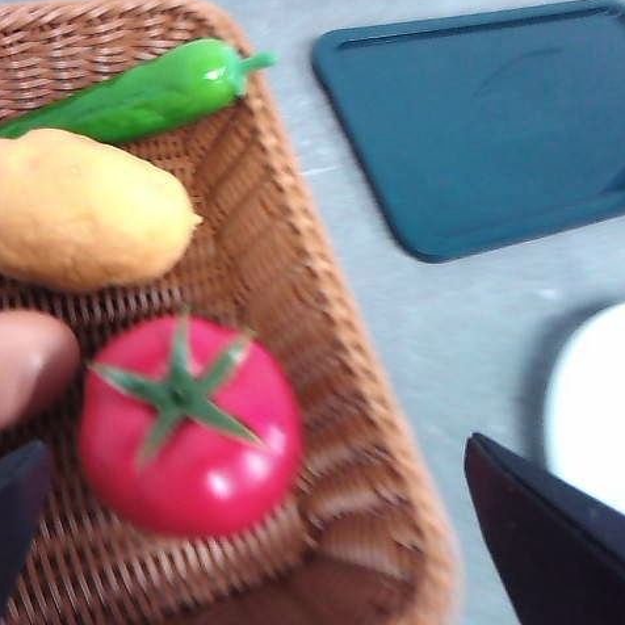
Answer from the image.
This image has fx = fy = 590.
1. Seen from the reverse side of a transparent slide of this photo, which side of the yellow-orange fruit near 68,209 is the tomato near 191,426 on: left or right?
Left.
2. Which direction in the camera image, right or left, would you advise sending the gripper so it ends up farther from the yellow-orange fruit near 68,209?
Right.
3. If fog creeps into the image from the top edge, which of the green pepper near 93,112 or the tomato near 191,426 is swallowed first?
The green pepper.
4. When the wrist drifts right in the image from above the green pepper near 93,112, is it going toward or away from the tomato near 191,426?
Toward.
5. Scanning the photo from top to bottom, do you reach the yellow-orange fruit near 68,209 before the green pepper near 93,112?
No.
